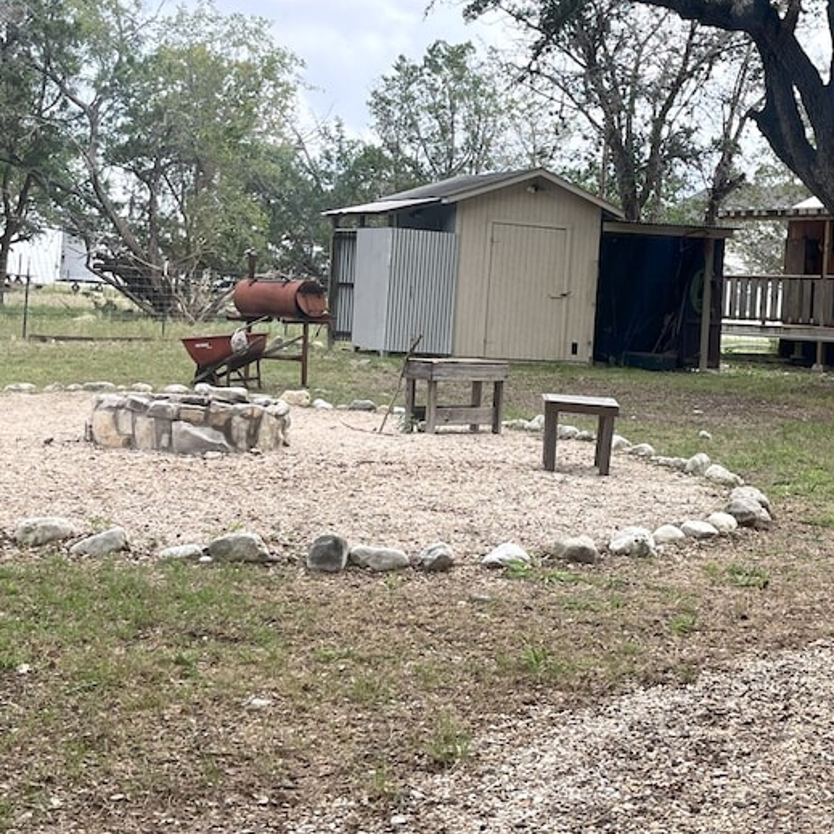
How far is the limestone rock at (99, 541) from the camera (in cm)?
538.7
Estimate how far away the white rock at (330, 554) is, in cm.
533.2
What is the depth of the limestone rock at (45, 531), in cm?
554.7
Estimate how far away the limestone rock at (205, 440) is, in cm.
796.5
